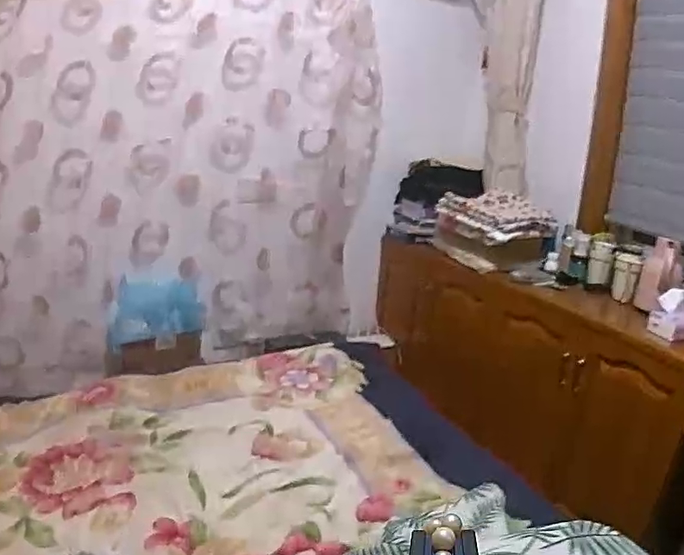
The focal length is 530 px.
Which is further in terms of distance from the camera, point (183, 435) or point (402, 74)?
point (402, 74)

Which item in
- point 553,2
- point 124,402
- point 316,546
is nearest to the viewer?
point 316,546

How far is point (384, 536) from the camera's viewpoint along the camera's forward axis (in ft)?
2.459

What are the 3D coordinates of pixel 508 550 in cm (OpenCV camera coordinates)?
(14.7, 24.4, 41.5)

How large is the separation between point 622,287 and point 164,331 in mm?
1593

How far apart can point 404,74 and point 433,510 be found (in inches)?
73.63

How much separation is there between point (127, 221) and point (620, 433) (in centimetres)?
180.5

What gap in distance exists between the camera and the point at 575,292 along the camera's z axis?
5.333 ft

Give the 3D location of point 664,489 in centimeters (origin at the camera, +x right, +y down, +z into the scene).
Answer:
(83.3, 52.0, 110.9)

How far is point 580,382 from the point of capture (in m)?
1.384

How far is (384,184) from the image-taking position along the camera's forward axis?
230.7 cm

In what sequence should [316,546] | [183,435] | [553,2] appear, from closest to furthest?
[316,546] → [183,435] → [553,2]

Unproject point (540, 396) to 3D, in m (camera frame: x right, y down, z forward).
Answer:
(0.610, 0.357, 1.524)

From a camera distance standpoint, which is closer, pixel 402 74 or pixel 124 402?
pixel 124 402

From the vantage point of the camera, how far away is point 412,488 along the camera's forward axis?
95.1 centimetres

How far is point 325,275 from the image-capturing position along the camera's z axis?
2.251m

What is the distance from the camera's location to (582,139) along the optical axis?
73.55 inches

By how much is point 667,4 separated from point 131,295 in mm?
2242

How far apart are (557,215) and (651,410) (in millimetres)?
1019

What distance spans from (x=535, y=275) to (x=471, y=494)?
1.021 meters

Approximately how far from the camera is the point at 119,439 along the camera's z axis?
1.083 m

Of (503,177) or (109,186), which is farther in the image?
(503,177)

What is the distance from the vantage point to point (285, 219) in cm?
213.5
